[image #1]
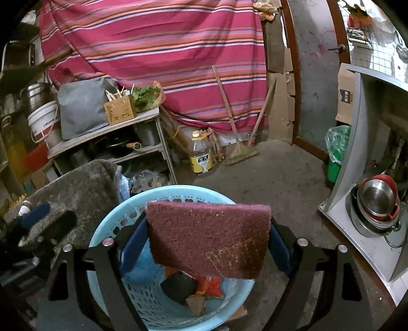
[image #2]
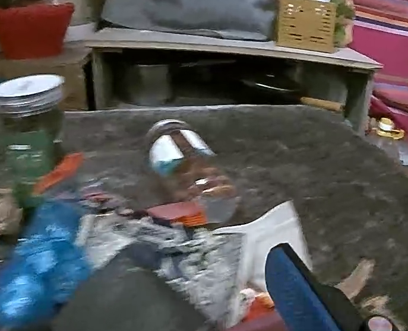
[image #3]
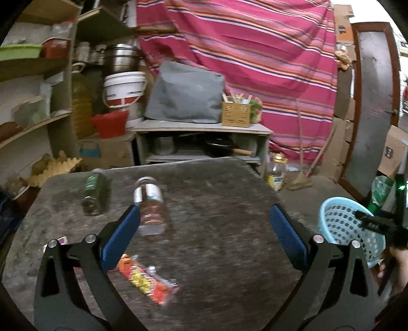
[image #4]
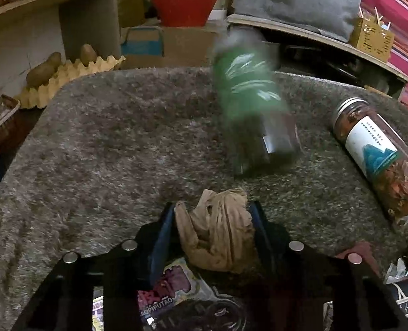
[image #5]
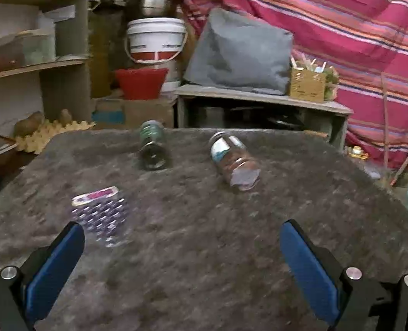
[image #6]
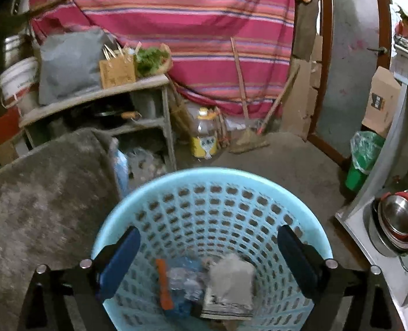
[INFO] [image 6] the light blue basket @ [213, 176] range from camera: 0.25 metres
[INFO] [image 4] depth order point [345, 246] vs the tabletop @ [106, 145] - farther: the tabletop @ [106, 145]
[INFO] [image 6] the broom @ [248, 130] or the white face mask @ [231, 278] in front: the white face mask
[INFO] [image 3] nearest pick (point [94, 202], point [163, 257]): point [163, 257]
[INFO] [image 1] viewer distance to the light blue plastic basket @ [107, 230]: 0.21 metres
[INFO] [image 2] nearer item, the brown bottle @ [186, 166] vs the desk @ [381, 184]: the brown bottle
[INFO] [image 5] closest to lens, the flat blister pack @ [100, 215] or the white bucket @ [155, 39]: the flat blister pack
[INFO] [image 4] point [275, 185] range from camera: 0.16 metres
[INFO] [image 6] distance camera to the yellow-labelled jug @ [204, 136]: 1.05 metres
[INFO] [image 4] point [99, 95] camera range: 0.24 metres
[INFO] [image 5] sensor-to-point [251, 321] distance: 0.17 metres
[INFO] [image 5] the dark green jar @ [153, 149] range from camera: 0.41 metres
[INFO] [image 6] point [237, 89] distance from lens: 1.20 metres
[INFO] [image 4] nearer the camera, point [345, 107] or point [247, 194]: point [247, 194]
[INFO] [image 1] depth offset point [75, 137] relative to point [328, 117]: -0.14 metres
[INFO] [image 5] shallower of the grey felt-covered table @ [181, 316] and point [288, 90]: the grey felt-covered table @ [181, 316]
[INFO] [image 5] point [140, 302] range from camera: 0.19 metres
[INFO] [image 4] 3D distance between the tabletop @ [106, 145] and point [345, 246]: 0.23 metres
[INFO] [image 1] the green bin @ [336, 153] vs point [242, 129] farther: point [242, 129]
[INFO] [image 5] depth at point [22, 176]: 0.35 metres
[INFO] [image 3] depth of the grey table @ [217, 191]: 0.39 metres
